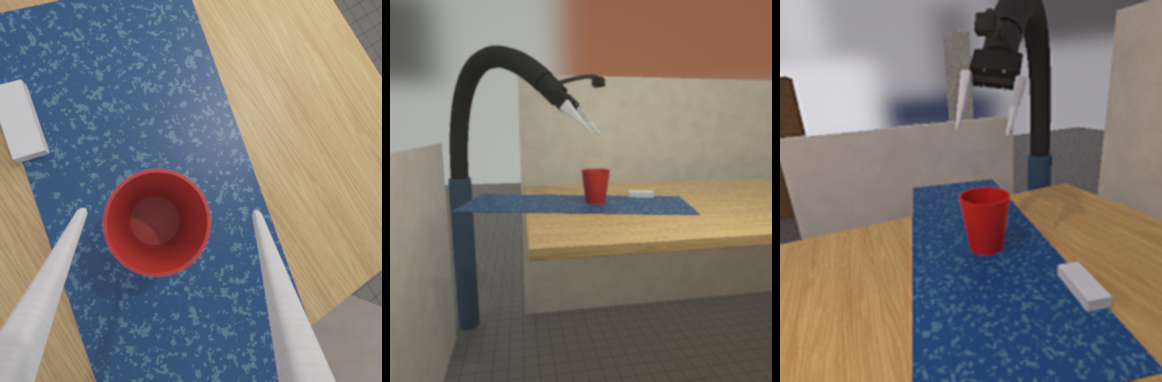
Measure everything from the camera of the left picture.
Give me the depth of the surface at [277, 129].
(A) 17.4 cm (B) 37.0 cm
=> (B)
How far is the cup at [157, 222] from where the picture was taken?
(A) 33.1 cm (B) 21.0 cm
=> (A)
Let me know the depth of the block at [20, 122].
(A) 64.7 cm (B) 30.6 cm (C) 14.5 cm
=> (B)
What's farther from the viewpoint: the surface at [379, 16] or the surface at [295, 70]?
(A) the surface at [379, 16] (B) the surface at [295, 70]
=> (A)
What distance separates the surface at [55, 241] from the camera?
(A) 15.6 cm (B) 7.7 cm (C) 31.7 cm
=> (C)
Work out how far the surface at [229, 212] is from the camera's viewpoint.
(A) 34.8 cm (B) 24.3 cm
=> (A)
